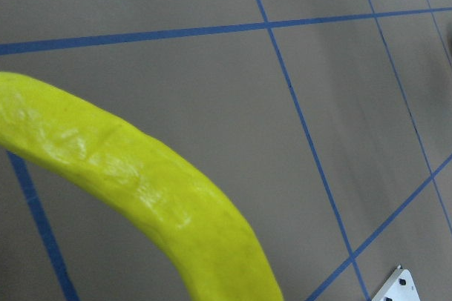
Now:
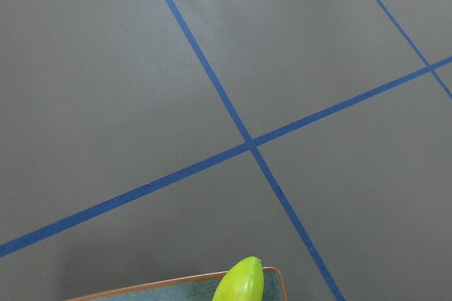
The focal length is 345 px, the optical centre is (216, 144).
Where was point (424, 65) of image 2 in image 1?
[263, 20]
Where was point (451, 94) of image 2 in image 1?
[283, 58]
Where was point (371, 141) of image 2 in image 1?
[166, 85]
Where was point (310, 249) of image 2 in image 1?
[27, 200]
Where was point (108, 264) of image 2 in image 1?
out of view
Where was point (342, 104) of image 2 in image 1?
[141, 34]
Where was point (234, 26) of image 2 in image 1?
out of view
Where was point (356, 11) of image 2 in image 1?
out of view
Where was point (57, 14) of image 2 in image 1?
out of view
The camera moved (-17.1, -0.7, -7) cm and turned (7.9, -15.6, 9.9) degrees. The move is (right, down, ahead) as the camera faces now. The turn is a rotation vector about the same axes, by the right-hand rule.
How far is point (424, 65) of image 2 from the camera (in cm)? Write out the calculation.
Match in image 1: (263, 20)
Lens distortion: small
Corrected for the turn = (263, 20) rotated by (-7.9, 15.6, -9.9) degrees = (341, 51)
Disparity in x = 341 − 424 = -83 px
Pixels from centre = 341 − 216 = 125 px
Depth = (focal length × move right − pixels from centre × move ahead) / disparity = (345 × (-17.1) − 125 × (-7)) / (-83) = (-5899.5 − (-875)) / (-83) = -5024.5 / (-83) = 60.5 cm
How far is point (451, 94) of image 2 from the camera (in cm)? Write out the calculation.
Match in image 1: (283, 58)
Lens distortion: small
Corrected for the turn = (283, 58) rotated by (-7.9, 15.6, -9.9) degrees = (371, 83)
Disparity in x = 371 − 451 = -80 px
Pixels from centre = 371 − 216 = 155 px
Depth = (focal length × move right − pixels from centre × move ahead) / disparity = (345 × (-17.1) − 155 × (-7)) / (-80) = (-5899.5 − (-1085)) / (-80) = -4814.5 / (-80) = 60.2 cm
